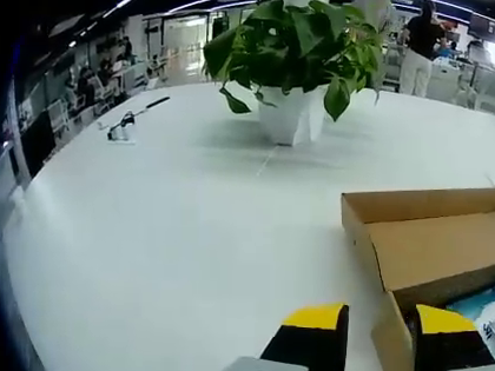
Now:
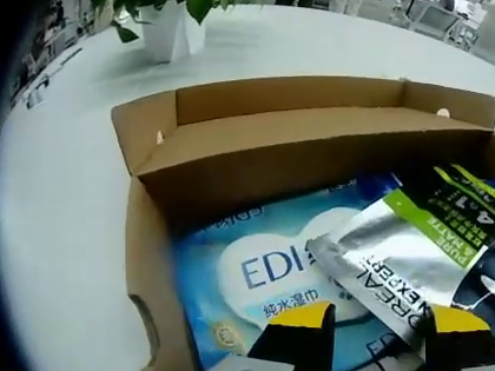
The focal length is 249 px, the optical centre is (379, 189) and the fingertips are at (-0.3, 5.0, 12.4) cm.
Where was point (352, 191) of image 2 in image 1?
out of view
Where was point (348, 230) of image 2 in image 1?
out of view
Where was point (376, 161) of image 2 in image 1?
out of view
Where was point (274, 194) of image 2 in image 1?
[461, 294]
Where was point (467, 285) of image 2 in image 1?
out of view
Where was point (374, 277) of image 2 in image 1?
out of view
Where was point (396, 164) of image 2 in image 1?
out of view
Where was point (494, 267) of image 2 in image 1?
out of view
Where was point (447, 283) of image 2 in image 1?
out of view
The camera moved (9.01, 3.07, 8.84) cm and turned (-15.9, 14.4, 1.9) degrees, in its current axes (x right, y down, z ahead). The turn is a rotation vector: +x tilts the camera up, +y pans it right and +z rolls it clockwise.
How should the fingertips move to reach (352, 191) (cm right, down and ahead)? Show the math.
Match in image 1: out of view, so can't triangulate
Depth by eye ~ 17.7 cm
Right of the camera = (x - centre x) * depth / focal length = (352 - 379) * 17.7 / 249 = -1.9 cm
Down from the camera = (y - centre y) * depth / focal length = (191 - 189) * 17.7 / 249 = 0.1 cm
From the fingertips = (right, down, depth) - fingertips = (-1.9, 0.1, 17.7) - (-0.3, 5.0, 12.4) = (-1.6, -4.9, 5.3) cm
Between the fingers? no
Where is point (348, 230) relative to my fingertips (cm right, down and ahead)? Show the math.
Match in image 1: out of view, so can't triangulate
Depth by eye ~ 15.3 cm
Right of the camera = (x - centre x) * depth / focal length = (348 - 379) * 15.3 / 249 = -1.9 cm
Down from the camera = (y - centre y) * depth / focal length = (230 - 189) * 15.3 / 249 = 2.5 cm
From the fingertips = (right, down, depth) - fingertips = (-1.9, 2.5, 15.3) - (-0.3, 5.0, 12.4) = (-1.6, -2.5, 2.9) cm
Between the fingers? no
